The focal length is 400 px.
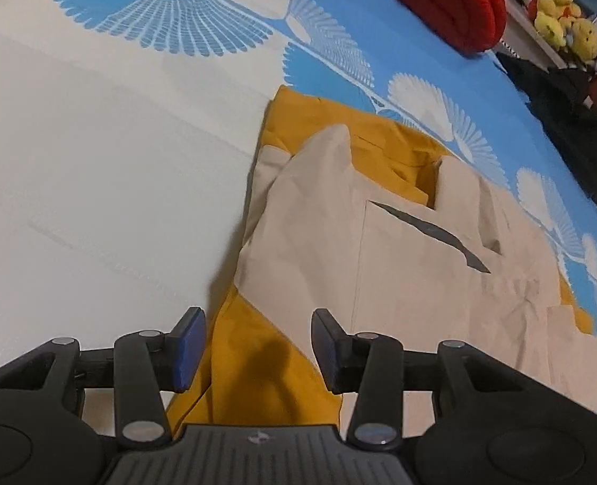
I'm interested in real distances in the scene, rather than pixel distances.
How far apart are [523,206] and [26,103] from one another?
0.709 m

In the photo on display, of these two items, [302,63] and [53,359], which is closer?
[53,359]

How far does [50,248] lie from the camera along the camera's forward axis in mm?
213

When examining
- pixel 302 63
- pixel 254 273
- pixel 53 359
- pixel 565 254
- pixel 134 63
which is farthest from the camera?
pixel 565 254

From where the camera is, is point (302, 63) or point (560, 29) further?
point (560, 29)

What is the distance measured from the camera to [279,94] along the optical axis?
0.365 m

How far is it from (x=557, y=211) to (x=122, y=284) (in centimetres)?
82.3

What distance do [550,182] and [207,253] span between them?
2.662ft

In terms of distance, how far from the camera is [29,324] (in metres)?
0.189

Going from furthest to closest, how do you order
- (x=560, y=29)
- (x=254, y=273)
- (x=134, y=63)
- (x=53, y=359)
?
(x=560, y=29) → (x=134, y=63) → (x=254, y=273) → (x=53, y=359)

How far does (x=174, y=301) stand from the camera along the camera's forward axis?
247 mm

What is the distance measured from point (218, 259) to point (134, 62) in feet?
0.656

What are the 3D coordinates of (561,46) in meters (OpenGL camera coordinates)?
(1.080, 0.755, -1.176)

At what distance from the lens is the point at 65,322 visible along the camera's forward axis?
0.202 m

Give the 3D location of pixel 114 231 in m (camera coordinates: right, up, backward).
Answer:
(-0.122, 0.006, -0.243)

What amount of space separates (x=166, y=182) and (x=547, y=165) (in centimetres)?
89.5

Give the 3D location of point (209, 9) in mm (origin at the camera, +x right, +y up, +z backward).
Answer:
(-101, 275, -399)

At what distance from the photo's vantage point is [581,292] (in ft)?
2.042

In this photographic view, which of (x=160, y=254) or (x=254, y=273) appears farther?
(x=160, y=254)

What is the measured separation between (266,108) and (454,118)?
1.262 ft

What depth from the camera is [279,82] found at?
401mm

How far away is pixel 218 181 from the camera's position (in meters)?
0.304

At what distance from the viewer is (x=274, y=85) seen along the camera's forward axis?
39.5 cm
